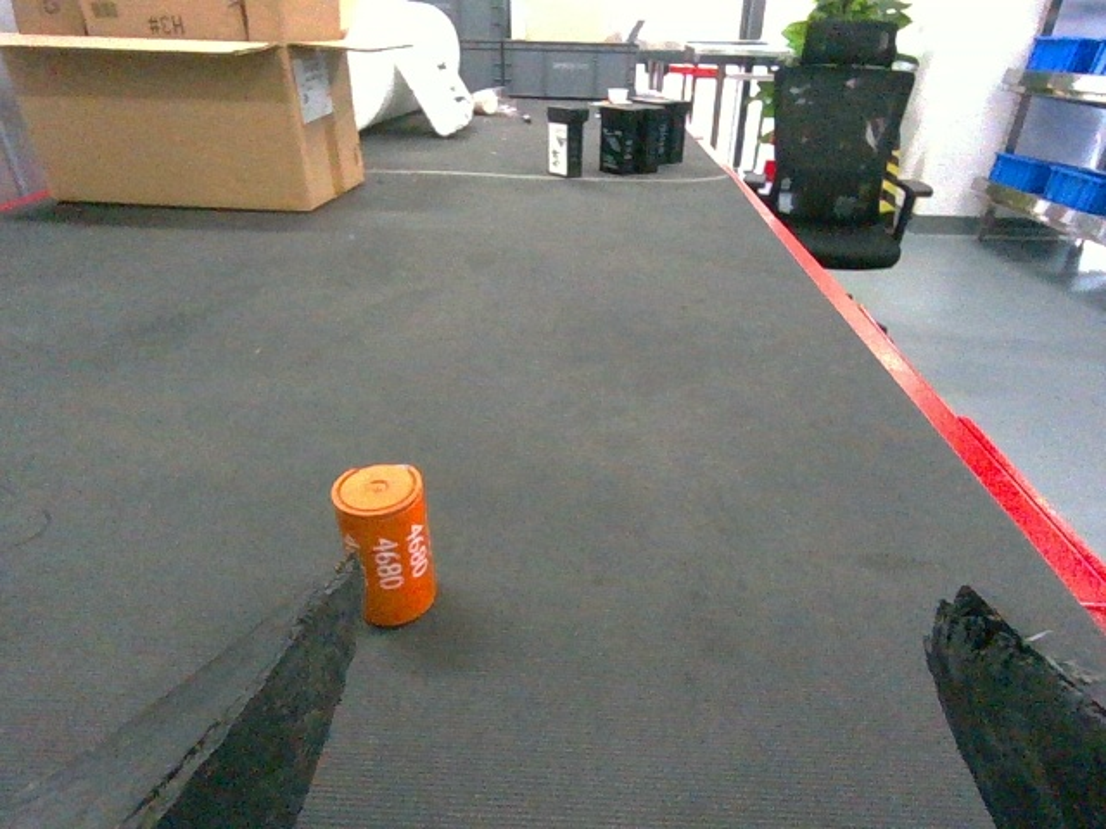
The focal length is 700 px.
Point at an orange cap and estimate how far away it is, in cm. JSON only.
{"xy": [384, 546], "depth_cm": 34.2}
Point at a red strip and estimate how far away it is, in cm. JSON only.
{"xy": [1020, 508], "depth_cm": 48.5}
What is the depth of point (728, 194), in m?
1.32
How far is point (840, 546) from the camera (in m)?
0.44
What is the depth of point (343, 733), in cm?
32.0
